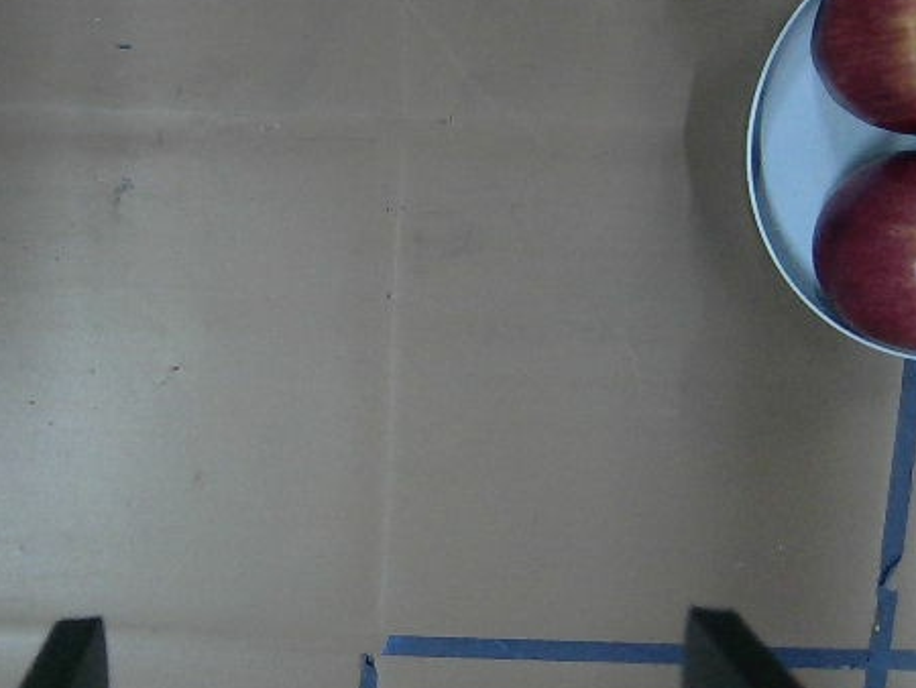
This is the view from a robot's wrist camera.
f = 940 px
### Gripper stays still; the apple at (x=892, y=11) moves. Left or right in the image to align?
Left.

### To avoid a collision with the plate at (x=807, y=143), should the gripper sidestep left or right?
Left.

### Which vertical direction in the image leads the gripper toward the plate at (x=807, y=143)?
Up.

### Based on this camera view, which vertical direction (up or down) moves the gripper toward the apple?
Up.

